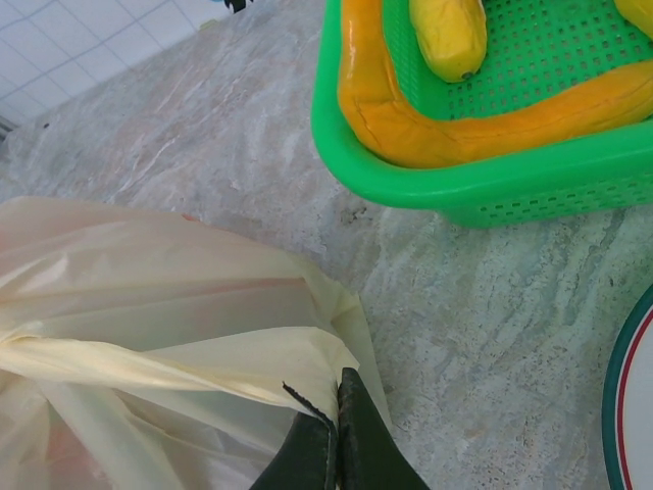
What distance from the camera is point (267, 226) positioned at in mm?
312

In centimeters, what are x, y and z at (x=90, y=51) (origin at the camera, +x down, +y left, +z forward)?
(-30.7, 38.0, 62.5)

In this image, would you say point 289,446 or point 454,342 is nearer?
point 289,446

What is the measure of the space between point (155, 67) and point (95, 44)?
0.151 metres

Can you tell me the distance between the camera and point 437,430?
0.641 ft

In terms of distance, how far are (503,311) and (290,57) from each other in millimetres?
326

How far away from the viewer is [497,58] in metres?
0.270

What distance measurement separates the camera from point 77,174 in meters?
0.518

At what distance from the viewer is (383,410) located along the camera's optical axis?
0.209 meters

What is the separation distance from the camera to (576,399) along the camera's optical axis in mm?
175

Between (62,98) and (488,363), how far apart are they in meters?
0.830

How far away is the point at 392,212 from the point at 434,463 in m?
0.146

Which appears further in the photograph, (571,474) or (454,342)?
(454,342)

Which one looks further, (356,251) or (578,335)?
(356,251)

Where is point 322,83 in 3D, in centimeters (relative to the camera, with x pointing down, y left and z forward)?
(-8.0, 0.4, 19.6)

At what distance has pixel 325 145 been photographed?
0.178m

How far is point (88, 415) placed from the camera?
0.434 feet

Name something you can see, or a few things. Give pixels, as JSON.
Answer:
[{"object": "cream film", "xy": [204, 368]}]
